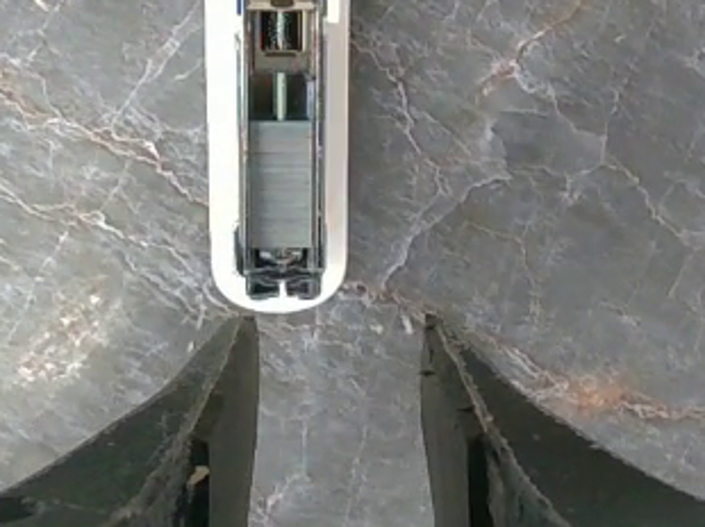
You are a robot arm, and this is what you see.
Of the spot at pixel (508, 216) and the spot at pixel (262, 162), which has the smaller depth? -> spot at pixel (262, 162)
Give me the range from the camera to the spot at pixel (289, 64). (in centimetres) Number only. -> 17
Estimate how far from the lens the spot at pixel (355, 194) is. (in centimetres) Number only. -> 20
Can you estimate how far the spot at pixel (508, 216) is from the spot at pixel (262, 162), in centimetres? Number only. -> 7
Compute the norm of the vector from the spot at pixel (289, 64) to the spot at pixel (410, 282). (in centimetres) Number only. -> 7
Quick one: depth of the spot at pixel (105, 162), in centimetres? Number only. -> 19
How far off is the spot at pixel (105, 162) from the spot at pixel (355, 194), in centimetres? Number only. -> 6
